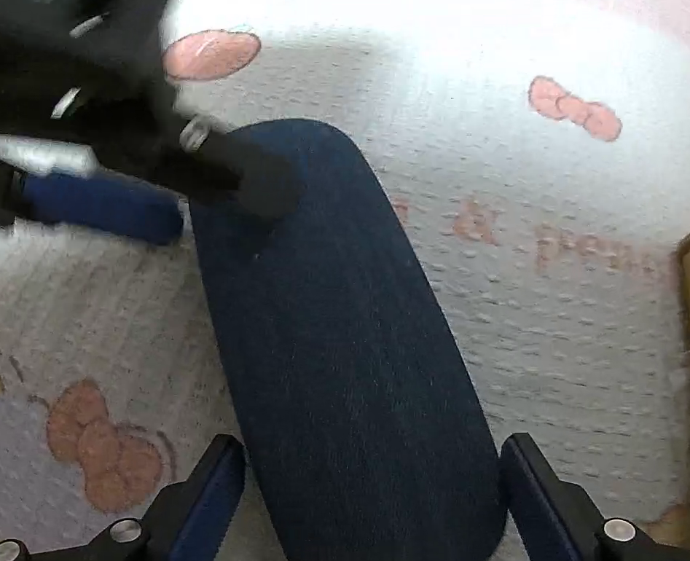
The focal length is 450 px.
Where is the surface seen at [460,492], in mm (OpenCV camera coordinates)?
(33, 60, 114)

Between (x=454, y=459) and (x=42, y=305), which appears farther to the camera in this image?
(x=42, y=305)

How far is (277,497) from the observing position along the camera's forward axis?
119 mm

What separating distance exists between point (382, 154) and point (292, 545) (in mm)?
157

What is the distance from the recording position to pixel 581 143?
7.47 inches

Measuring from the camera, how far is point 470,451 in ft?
0.394

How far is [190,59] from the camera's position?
0.236 m

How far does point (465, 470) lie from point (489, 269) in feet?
0.256

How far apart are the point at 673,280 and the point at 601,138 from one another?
80mm

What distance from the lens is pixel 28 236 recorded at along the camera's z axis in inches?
7.56

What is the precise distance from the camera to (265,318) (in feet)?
0.443

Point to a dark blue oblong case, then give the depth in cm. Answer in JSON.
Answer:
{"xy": [353, 369], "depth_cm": 12.6}

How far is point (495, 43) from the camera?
22.5 centimetres

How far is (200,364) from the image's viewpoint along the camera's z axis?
0.157m

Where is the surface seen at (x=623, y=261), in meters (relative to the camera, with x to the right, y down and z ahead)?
(0.116, -0.010, 0.162)

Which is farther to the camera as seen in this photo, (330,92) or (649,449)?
(330,92)

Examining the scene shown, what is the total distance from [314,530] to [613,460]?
0.107 meters

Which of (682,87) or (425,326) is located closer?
(425,326)
